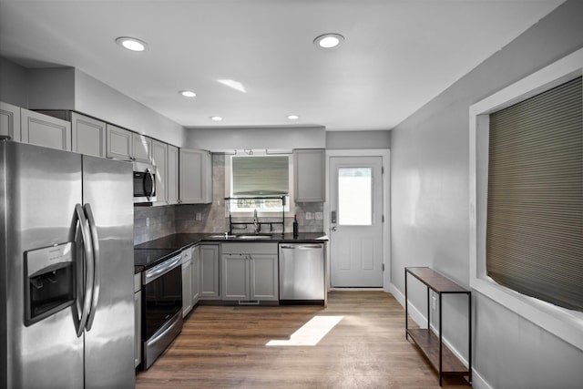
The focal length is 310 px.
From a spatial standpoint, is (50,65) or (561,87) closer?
(561,87)

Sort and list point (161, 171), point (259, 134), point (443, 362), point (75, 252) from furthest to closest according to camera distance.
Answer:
1. point (259, 134)
2. point (161, 171)
3. point (443, 362)
4. point (75, 252)

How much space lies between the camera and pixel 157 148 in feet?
11.9

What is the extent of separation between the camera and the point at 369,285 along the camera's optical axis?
487 cm

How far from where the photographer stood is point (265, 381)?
249cm

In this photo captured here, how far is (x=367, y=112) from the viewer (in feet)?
12.1

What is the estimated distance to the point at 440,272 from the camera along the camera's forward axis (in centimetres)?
299

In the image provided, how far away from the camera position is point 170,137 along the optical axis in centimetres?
400

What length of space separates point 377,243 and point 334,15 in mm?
3800

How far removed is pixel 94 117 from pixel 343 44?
203cm

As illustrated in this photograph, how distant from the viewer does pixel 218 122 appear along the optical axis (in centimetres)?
418

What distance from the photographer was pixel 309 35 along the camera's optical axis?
185 centimetres

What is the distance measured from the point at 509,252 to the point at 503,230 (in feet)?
0.51

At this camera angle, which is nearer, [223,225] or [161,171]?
[161,171]

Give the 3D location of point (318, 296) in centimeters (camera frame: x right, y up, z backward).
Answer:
(36, -136, -415)

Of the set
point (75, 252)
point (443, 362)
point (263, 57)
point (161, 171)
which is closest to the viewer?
point (75, 252)

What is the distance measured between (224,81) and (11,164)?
67.4 inches

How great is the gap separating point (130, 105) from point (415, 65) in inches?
103

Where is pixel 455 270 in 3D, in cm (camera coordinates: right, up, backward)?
(143, -66, -269)

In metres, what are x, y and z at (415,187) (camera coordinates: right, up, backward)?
(1.49, 0.09, -3.71)

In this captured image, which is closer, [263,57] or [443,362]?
[263,57]

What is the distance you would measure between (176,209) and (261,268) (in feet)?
5.54

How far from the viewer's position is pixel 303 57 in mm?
2164
